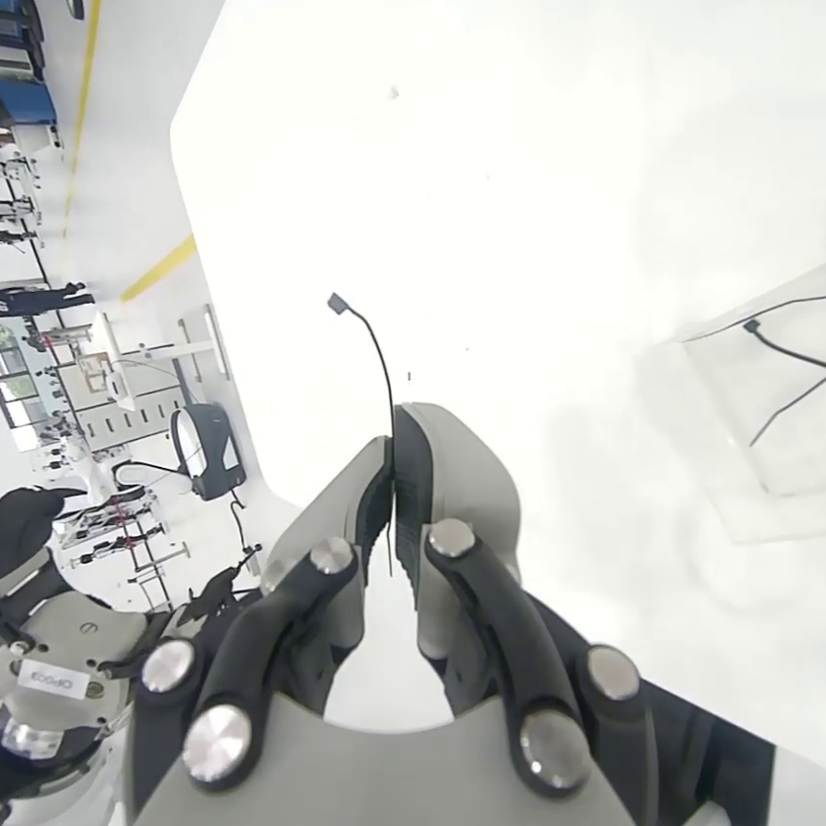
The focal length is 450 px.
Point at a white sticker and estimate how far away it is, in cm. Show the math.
Location: (46, 678)
Edge pixels: (20, 671), (86, 687)
Apparent size = √((86 - 20)² + (687 - 671)²) = 68 px
Actual size ≈ 3.5 cm
Depth = focal length × actual size / apparent size = 450 × 3.5 / 68 = 23.2 cm
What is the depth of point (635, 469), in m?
0.253
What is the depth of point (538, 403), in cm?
29.3
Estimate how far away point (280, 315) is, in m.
0.550
